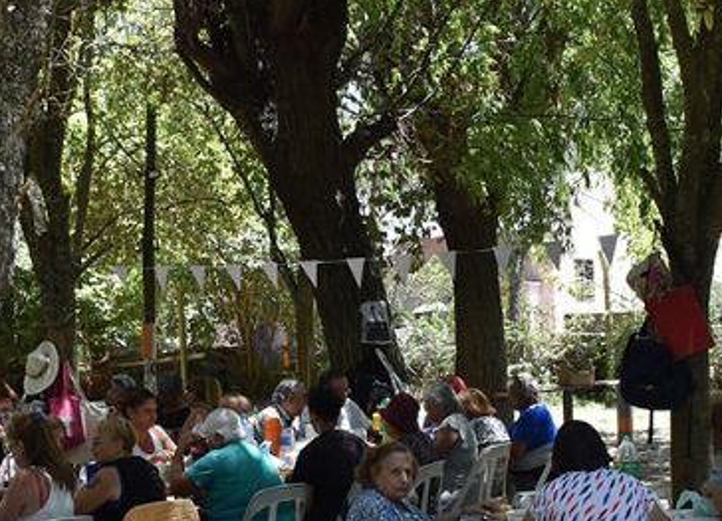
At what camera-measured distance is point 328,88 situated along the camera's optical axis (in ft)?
42.9

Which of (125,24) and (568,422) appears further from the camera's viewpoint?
(125,24)

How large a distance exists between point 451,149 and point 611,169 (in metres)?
1.87

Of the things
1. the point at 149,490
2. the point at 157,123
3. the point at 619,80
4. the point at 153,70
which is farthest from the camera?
the point at 157,123

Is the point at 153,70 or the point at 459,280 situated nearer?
the point at 459,280

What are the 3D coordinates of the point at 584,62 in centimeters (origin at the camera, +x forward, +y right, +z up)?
(1446, 180, 160)

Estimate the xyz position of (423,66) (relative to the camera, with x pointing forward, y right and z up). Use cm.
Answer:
(1517, 53, 165)

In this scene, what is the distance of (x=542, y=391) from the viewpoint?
29345 mm

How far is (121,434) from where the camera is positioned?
933 cm

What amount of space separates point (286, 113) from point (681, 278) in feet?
13.0

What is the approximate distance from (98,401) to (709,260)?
1160 cm

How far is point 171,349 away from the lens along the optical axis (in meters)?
29.9

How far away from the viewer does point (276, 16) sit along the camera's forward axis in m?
12.9

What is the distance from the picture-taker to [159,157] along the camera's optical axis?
95.5ft

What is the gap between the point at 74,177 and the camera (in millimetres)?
28607

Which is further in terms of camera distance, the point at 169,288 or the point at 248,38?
the point at 169,288

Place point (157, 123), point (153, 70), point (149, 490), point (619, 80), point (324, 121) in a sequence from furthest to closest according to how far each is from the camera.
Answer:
point (157, 123), point (153, 70), point (619, 80), point (324, 121), point (149, 490)

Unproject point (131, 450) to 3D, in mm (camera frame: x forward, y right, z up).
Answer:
(9510, -1236, -1027)

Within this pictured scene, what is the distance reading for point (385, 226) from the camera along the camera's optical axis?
18.9 m

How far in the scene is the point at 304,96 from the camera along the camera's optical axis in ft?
42.6

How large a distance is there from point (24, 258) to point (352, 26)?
17904 mm

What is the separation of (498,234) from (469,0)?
3.83 meters

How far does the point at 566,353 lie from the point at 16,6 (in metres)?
24.4
